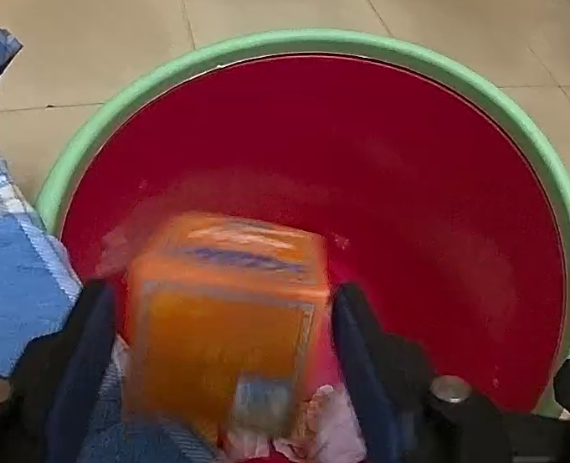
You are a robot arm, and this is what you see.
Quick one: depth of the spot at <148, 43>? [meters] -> 1.018 m
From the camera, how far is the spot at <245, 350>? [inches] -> 4.6 in
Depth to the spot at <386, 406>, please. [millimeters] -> 81 mm
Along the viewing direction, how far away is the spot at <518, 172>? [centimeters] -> 24.4 cm
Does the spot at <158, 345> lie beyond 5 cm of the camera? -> yes
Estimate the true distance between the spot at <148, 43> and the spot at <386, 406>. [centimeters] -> 107.4 cm
